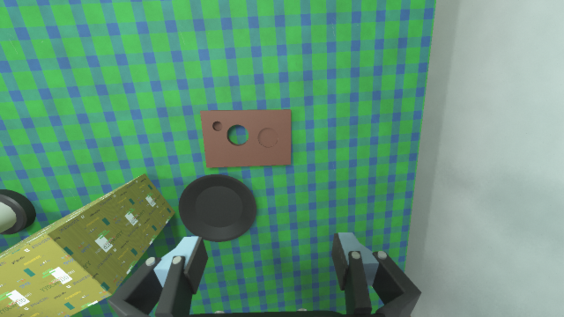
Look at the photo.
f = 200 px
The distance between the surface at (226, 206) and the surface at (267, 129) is 0.192 m.
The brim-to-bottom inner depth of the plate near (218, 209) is 0.010 m.
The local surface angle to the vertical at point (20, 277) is 90 deg.
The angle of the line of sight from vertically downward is 17 deg.
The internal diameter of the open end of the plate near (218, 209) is 0.153 m.
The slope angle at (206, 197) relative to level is 0 deg.
